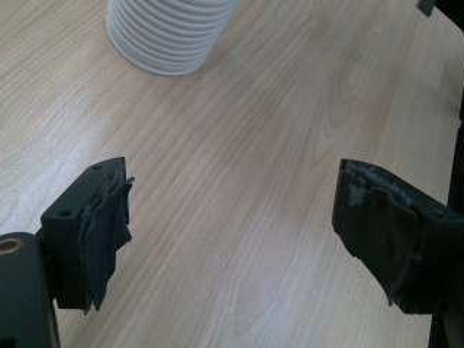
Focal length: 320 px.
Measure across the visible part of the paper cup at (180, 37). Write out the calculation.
Real span ≈ 6.7 cm
Edge pixels: (110, 37), (218, 37)
Apparent span = 218 − 110 = 108 px
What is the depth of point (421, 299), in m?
0.073
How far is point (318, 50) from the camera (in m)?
0.280
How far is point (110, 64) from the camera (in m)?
0.196
